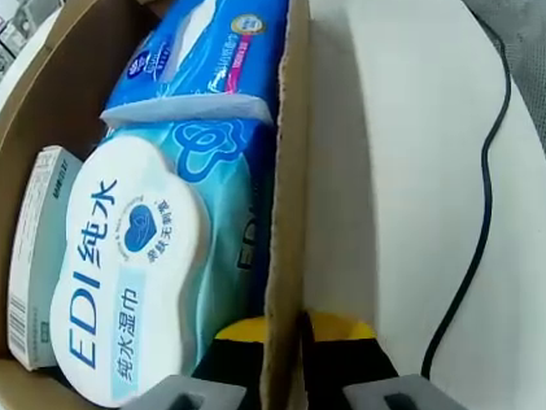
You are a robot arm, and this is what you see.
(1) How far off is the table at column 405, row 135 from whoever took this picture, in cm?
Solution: 14.0
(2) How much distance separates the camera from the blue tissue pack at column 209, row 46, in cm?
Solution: 11.3
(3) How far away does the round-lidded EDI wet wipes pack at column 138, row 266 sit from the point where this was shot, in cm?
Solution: 7.9
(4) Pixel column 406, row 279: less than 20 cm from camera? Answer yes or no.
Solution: yes
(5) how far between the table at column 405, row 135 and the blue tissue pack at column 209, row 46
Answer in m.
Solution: 0.116
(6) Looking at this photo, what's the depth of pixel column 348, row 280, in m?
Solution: 0.121
